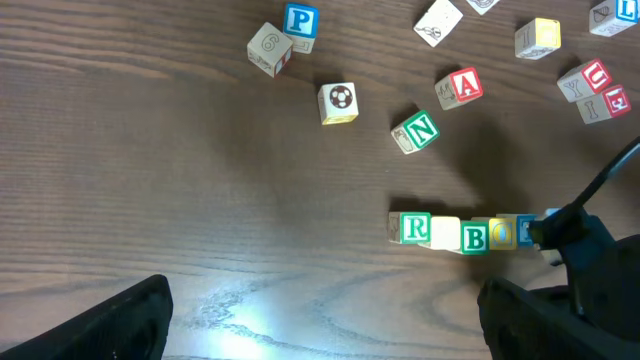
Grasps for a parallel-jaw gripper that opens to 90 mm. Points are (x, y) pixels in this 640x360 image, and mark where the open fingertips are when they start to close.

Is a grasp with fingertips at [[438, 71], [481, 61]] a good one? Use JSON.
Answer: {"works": false, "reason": "slips"}

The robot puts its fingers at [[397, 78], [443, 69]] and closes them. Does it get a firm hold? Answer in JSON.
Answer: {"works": false, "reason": "finger_hits_object"}

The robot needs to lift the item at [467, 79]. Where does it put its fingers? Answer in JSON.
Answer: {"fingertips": [[443, 62], [472, 118]]}

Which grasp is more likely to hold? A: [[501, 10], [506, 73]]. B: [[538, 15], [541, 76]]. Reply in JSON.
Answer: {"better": "B", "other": "misses"}

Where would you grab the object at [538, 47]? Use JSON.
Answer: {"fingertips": [[511, 27], [549, 56]]}

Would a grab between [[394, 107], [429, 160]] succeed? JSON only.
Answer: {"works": true}

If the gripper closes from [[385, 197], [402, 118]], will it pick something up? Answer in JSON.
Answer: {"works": false, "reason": "finger_hits_object"}

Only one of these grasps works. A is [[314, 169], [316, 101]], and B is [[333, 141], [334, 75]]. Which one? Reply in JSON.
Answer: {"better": "B", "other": "finger_hits_object"}

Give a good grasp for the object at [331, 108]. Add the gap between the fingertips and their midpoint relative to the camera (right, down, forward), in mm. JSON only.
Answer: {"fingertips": [[308, 109], [359, 106]], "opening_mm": 52, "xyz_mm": [12, -71, 317]}

